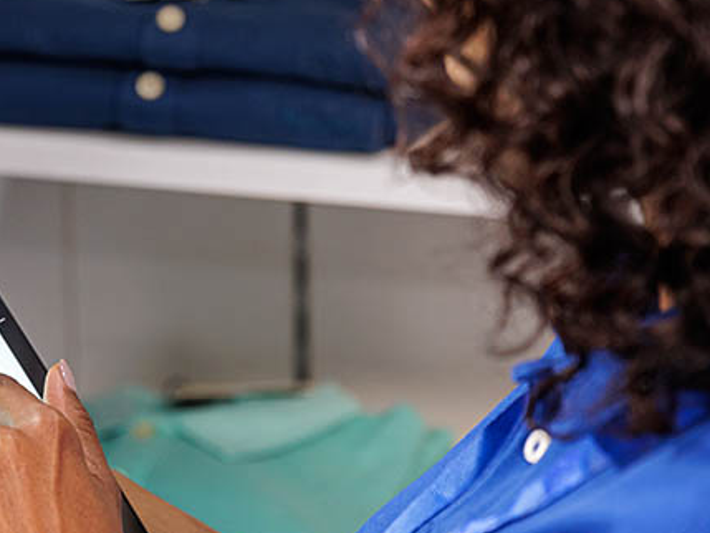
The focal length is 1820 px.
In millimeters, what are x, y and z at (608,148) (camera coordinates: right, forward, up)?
(78, 565, 37)

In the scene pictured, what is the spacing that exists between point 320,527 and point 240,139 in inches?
12.0

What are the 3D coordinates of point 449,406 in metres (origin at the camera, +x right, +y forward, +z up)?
(0.08, 1.55, -0.12)

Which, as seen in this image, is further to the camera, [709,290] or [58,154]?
[58,154]

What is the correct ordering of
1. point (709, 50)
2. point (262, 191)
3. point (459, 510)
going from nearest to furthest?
point (709, 50)
point (459, 510)
point (262, 191)

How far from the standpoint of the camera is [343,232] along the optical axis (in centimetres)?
152

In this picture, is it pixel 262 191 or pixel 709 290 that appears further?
pixel 262 191

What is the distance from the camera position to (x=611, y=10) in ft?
1.76

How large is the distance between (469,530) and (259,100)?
64 cm

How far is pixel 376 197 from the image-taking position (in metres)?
1.21

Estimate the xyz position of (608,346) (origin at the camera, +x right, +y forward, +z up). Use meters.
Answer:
(0.08, 0.58, -0.03)

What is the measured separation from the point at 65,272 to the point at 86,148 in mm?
350

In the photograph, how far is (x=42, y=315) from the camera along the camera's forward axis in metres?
1.58

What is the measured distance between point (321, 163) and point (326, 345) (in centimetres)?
36

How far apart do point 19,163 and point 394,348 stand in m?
0.42

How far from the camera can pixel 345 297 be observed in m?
1.53

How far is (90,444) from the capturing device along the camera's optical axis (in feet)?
2.60

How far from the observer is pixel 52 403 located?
0.80 m

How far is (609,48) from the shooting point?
0.54 meters

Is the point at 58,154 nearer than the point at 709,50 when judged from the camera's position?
No

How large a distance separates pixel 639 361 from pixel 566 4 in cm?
11

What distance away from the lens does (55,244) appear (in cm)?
157

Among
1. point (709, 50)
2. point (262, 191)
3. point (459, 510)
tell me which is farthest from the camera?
point (262, 191)
